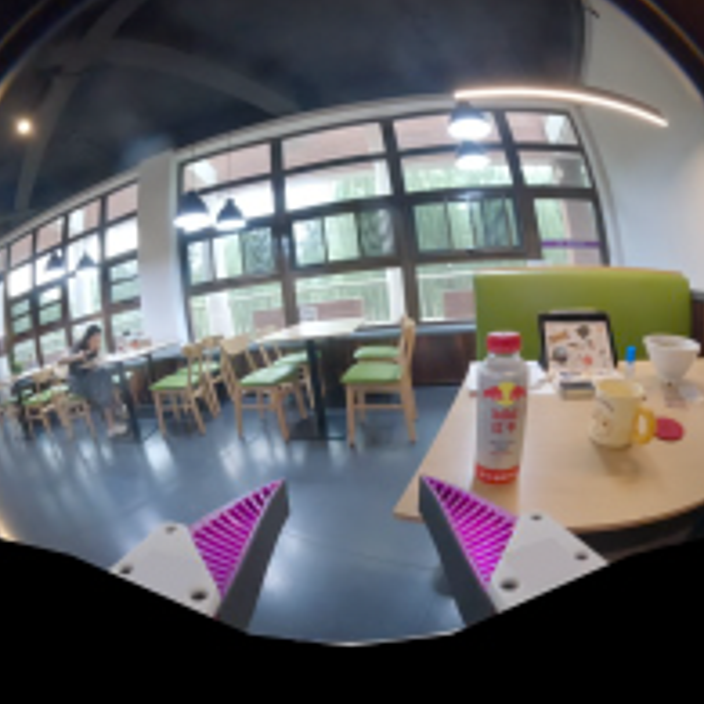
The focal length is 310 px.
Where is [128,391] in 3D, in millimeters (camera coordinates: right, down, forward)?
(-2021, 345, 2300)

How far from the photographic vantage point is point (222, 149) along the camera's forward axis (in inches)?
113.80

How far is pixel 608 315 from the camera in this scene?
701 mm

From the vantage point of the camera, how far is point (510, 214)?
8.902 ft

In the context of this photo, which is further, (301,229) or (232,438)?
(301,229)

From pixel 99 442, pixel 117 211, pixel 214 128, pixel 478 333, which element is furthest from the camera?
pixel 117 211

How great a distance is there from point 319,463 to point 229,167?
3371 millimetres

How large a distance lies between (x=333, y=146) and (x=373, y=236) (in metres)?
1.19

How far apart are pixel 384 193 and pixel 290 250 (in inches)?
47.25

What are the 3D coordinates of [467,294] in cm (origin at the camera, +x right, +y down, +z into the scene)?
(118.9, -60.0, 307.0)

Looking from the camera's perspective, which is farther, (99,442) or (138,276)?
(138,276)

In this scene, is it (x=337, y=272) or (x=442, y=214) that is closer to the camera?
(x=442, y=214)

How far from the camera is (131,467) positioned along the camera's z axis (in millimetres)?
1860

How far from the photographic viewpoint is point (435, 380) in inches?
124.88

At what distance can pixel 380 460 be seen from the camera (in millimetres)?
1941

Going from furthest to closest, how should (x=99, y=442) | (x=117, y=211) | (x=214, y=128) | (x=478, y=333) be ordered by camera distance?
(x=117, y=211) > (x=214, y=128) > (x=99, y=442) > (x=478, y=333)

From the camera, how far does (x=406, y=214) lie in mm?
3042

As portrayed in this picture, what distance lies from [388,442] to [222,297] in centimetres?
252.3

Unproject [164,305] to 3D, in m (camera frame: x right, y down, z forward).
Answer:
(-1.999, -0.511, 2.910)

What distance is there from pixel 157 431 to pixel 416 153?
12.751ft

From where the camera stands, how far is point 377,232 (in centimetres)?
315.0

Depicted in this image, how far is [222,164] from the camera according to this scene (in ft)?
10.05

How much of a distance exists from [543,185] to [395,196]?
1630 millimetres
